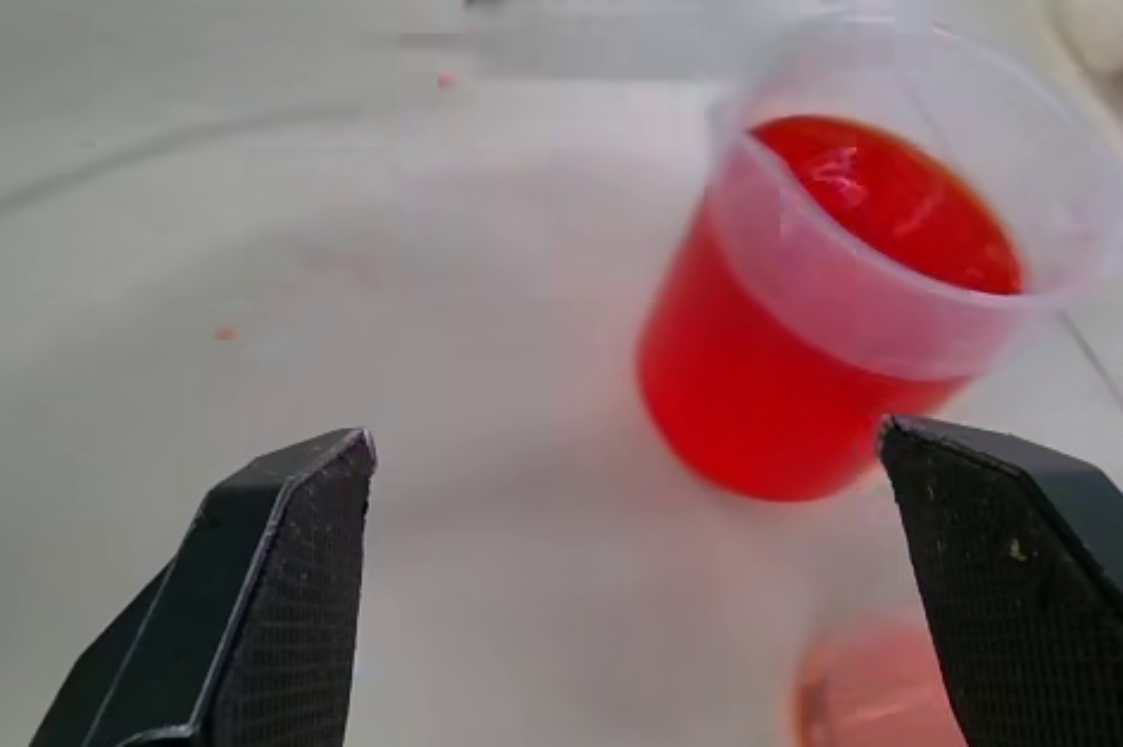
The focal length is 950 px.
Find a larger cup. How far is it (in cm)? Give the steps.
Location: (786, 336)
Opposite edges: (647, 400), (1037, 84)
Apparent size = sqrt((1037 - 647)^2 + (400 - 84)^2) = 502 px
Actual size: about 12.9 cm
Distance = focal length * actual size / apparent size = 950 * 12.9 / 502 = 24.4 cm
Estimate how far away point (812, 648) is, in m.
0.24
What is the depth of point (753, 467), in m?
0.26
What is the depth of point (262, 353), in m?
0.26
